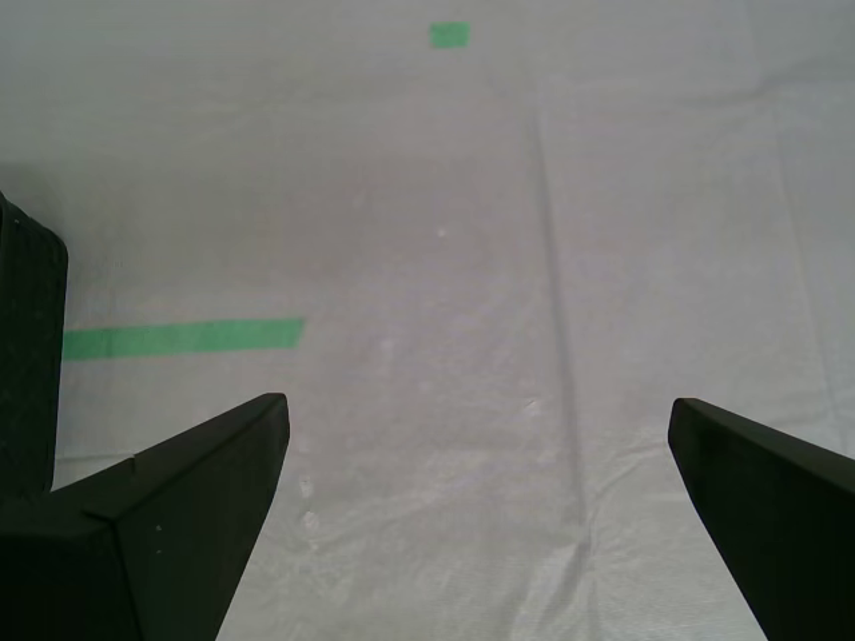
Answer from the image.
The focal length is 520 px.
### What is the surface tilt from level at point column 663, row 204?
0°

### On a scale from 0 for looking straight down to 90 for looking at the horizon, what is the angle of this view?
12°

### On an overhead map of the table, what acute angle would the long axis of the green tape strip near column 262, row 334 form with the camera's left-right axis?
4°

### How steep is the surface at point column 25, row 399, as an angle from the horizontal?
86°

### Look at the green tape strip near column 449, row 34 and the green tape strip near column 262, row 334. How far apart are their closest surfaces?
22.0 centimeters

